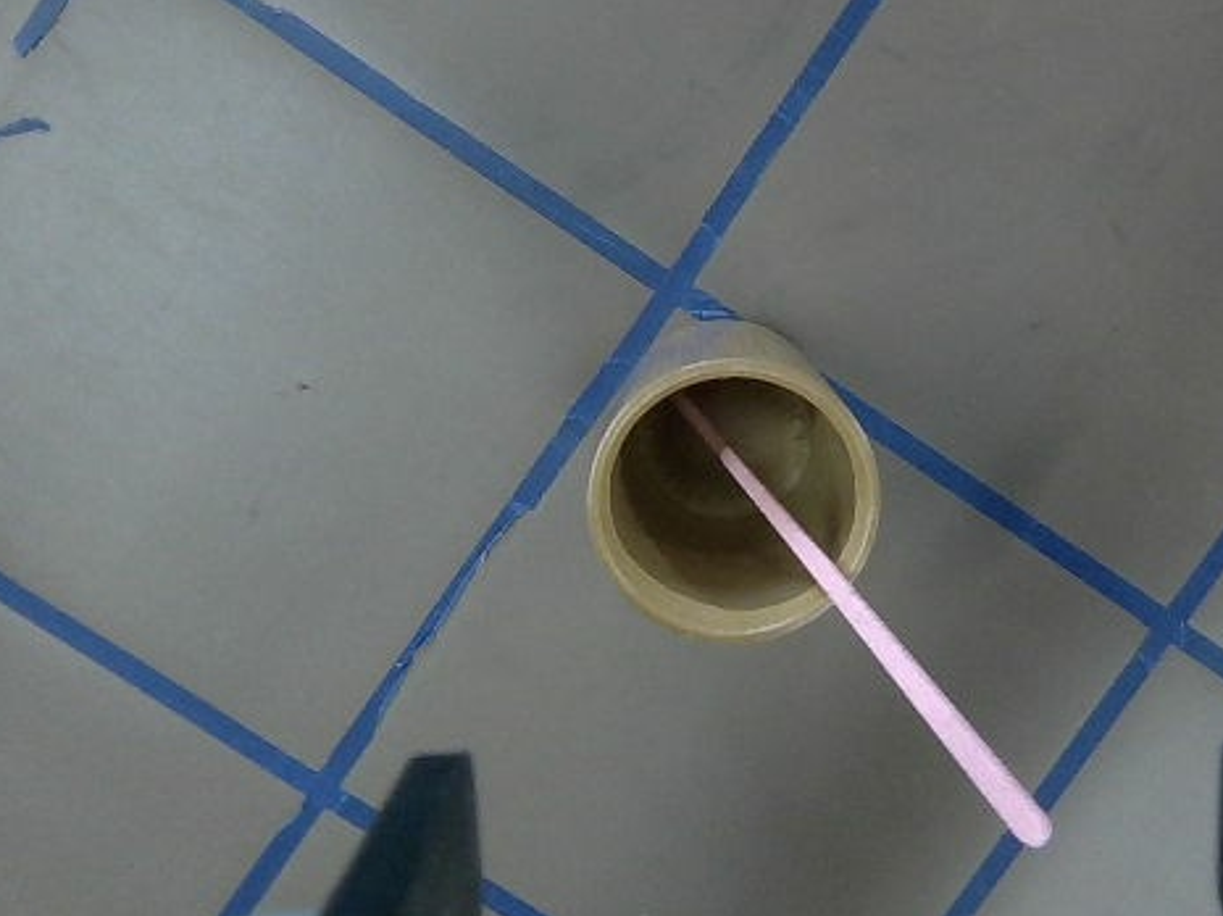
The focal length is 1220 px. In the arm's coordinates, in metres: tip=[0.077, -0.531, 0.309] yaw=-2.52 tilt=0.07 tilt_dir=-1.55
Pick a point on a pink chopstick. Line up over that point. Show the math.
Pink chopstick: at (987, 772)
Going straight down, the gripper lands at: (763, 498)
Gap right in the image: about 0.045 m
Gap up in the image: about -0.044 m
Image right, in the arm's axes = (cos(yaw), sin(yaw)) = (cos(-2.52), sin(-2.52)) = (-0.813, -0.582)
Image up, in the arm's axes = (-sin(yaw), cos(yaw)) = (0.582, -0.813)
Move = gap right * image right + gap up * image up = 0.045 * (-0.813, -0.582) + (-0.044) * (0.582, -0.813) = (-0.062, 0.010) m
Target = tip + move = (0.077, -0.531) + (-0.062, 0.010) = (0.015, -0.521) m
Length of the move = sqrt((-0.062)^2 + 0.010^2) = 0.063 m
Already lined up (within 0.02 m)? 0.063 >= 0.02, so no
